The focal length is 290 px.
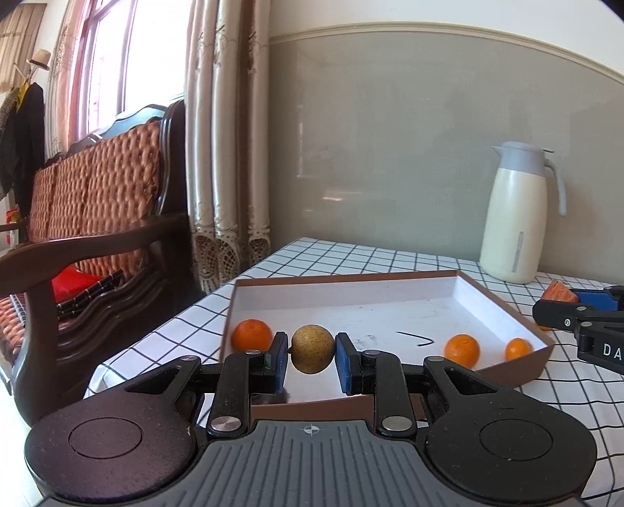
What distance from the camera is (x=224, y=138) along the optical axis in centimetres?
60.3

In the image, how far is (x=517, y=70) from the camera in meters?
0.429

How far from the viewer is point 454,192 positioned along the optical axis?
1.956ft

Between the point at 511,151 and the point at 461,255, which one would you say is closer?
the point at 511,151

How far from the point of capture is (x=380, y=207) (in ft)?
2.212

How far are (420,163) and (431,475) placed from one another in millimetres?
670

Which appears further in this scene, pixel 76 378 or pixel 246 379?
pixel 76 378

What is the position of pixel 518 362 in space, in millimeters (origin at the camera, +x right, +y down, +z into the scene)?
(197, 88, 216)

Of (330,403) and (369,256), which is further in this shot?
(369,256)

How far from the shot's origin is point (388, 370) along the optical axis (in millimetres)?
88

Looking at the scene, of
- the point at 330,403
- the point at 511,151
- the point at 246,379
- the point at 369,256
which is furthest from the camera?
the point at 369,256

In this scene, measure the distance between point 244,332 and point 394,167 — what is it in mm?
530

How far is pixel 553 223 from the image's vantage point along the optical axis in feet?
1.682

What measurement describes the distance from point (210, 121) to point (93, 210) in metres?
0.616

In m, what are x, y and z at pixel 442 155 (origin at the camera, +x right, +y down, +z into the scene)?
(0.297, -0.259, 0.580)

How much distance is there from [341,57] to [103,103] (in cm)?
164.2

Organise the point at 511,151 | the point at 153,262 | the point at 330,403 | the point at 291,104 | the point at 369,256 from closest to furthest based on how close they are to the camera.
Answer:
the point at 330,403 → the point at 511,151 → the point at 369,256 → the point at 291,104 → the point at 153,262

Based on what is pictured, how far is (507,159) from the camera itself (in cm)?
44.0

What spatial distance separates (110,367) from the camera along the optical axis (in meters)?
0.256

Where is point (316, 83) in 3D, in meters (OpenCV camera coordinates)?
(0.012, -0.466, 0.627)

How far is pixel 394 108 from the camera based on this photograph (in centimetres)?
58.5

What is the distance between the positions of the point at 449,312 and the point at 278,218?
0.529 meters

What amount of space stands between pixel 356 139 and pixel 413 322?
1.547ft
